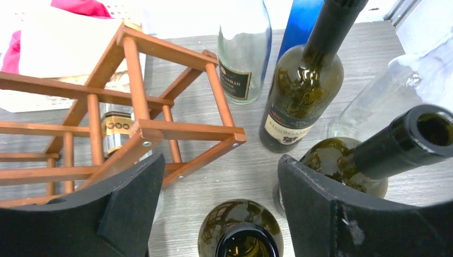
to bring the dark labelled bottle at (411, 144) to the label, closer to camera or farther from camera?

Farther

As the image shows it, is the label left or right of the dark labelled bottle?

Left

